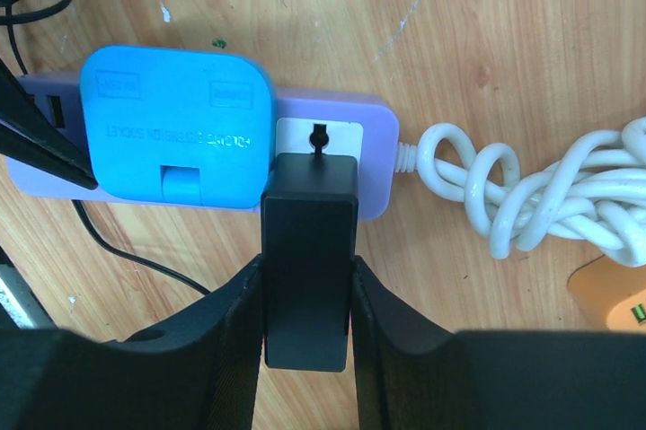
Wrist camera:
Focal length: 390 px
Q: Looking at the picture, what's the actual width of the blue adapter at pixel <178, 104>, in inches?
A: ~2.5 in
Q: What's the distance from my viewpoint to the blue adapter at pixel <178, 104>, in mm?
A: ~130 mm
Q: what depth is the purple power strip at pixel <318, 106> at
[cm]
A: ~14.5 cm
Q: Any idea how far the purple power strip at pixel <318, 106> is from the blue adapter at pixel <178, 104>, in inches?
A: ~1.9 in
